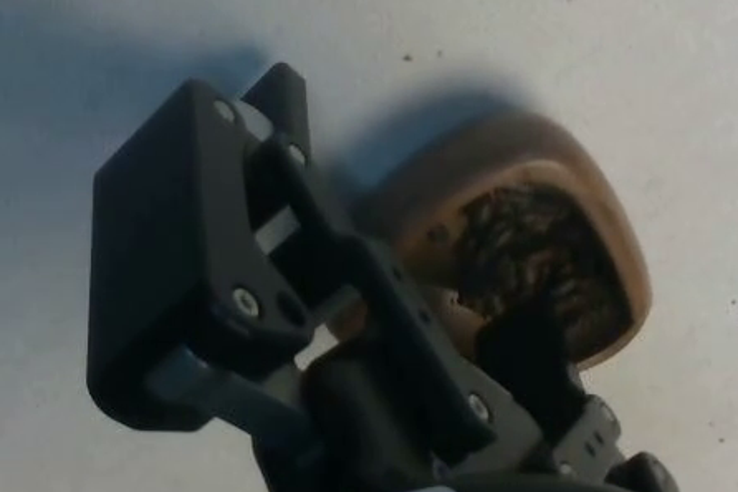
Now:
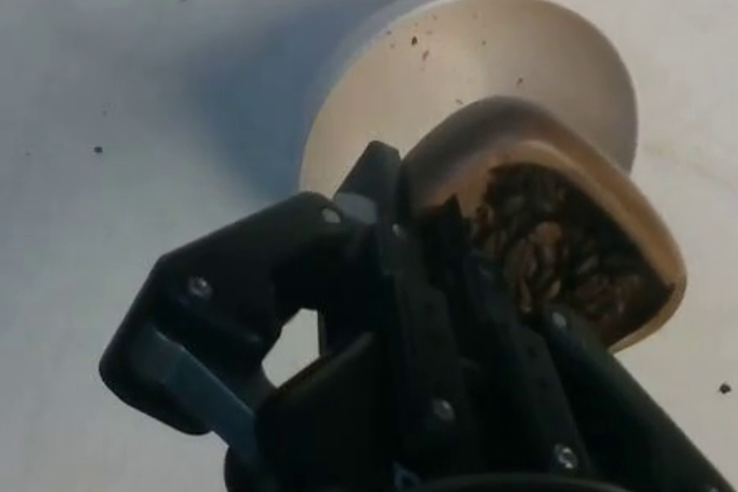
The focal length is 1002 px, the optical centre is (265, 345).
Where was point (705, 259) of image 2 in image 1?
out of view
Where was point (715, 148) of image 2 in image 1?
out of view
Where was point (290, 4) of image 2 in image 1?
out of view
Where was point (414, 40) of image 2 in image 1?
out of view
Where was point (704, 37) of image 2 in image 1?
out of view
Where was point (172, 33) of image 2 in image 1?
out of view
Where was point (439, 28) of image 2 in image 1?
out of view
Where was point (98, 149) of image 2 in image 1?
out of view
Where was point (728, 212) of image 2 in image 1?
out of view
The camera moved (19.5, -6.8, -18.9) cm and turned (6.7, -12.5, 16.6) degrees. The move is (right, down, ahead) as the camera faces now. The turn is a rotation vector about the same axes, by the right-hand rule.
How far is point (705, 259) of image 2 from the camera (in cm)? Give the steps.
Same point in image 1: out of view, so can't triangulate
Estimated depth ≈ 44.1 cm
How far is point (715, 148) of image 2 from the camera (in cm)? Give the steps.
Same point in image 1: out of view, so can't triangulate
Estimated depth ≈ 40.9 cm
